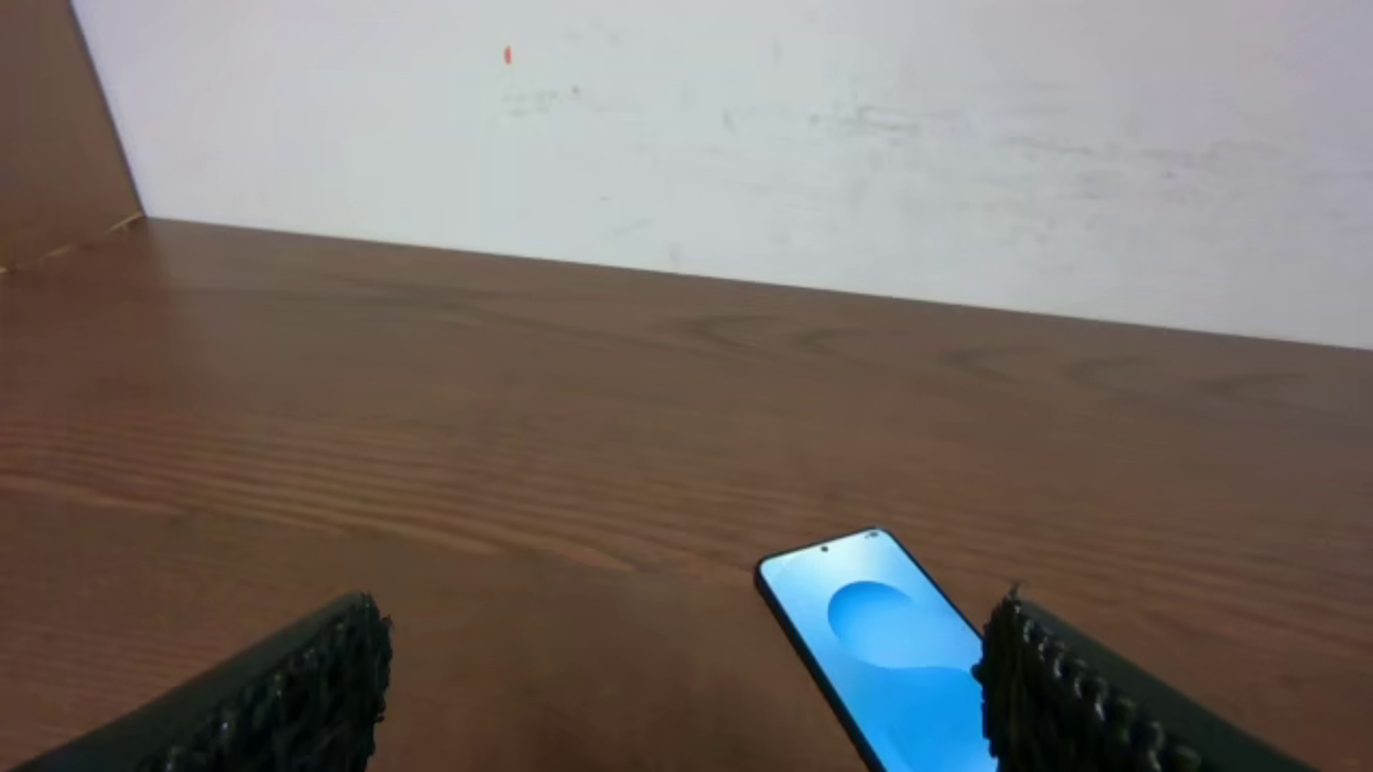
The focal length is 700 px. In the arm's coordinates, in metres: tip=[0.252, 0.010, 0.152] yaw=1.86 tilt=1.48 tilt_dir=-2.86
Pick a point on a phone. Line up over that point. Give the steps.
Phone: pixel (884, 640)
Where the gripper would land: below the image
Gap right in the image: about 0.093 m
Gap up in the image: about 0.128 m
Image right, in the arm's axes = (cos(yaw), sin(yaw)) = (cos(1.86), sin(1.86)) = (-0.285, 0.958)
Image up, in the arm's axes = (-sin(yaw), cos(yaw)) = (-0.958, -0.285)
Move = gap right * image right + gap up * image up = 0.093 * (-0.285, 0.958) + 0.128 * (-0.958, -0.285) = (-0.149, 0.053) m
Target = tip + move = (0.252, 0.010) + (-0.149, 0.053) = (0.103, 0.063) m
Length of the move = sqrt((-0.149)^2 + 0.053^2) = 0.158 m
Lined up before moving (within 0.02 m)? 0.158 >= 0.02, so no
